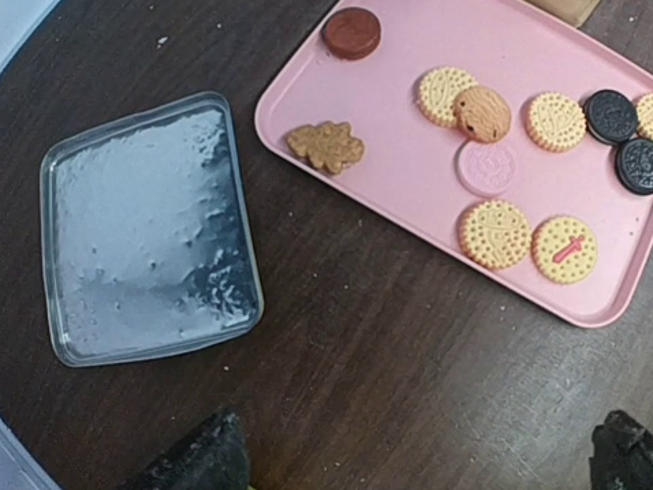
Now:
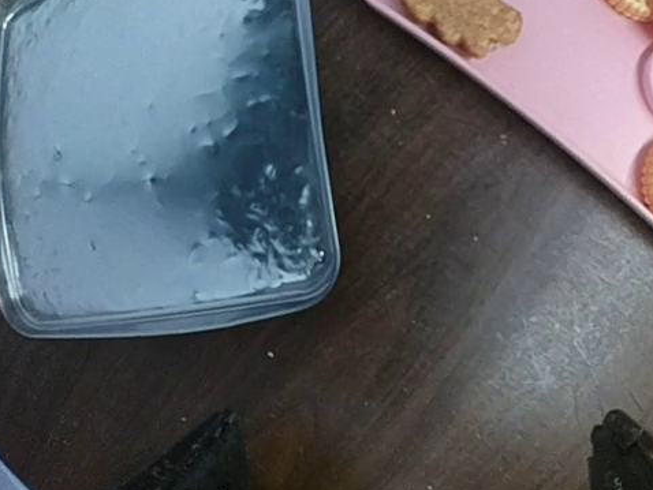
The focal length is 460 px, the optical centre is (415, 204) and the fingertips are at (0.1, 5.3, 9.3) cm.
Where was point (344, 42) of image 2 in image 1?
[260, 174]
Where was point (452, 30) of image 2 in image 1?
[318, 160]
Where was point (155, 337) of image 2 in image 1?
[155, 360]
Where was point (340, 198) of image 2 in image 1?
[263, 268]
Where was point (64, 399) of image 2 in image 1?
[94, 411]
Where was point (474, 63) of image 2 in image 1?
[334, 178]
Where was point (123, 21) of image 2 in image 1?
[130, 167]
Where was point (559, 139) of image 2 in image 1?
[393, 219]
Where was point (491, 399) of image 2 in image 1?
[370, 395]
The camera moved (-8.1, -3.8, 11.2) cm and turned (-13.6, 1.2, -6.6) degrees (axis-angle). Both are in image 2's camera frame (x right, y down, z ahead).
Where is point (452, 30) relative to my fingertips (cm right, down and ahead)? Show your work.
In image 1: (318, 160)
Lens distortion: small
With the camera's turn undone = (318, 160) rotated by (13.6, -1.2, 6.6) degrees = (315, 32)
Parallax in x = 315 - 452 = -137 px
Pixels from centre = 315 - 415 = -100 px
Depth = (focal length * move right - pixels from centre * move ahead) / parallax = (460 * (-8.1) - (-100) * 11.2) / (-137) = (-3726 - (-1120)) / (-137) = -2606 / (-137) = 19.0 cm
Right of the camera ≈ 1.7 cm
Down from the camera ≈ -7.6 cm
From the fingertips = (right, down, depth) - fingertips = (1.7, -7.6, 19.0) - (0.1, 5.3, 9.3) = (1.6, -12.9, 9.7) cm
Is that point where the fingertips would close? no
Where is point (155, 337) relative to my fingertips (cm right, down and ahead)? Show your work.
In image 1: (155, 360)
Lens distortion: too large to triangulate
Estimated depth ≈ 18.2 cm
Right of the camera ≈ -11.9 cm
Down from the camera ≈ 6.1 cm
From the fingertips = (right, down, depth) - fingertips = (-11.9, 6.1, 18.2) - (0.1, 5.3, 9.3) = (-12.0, 0.8, 8.9) cm
Is that point where the fingertips would close? no
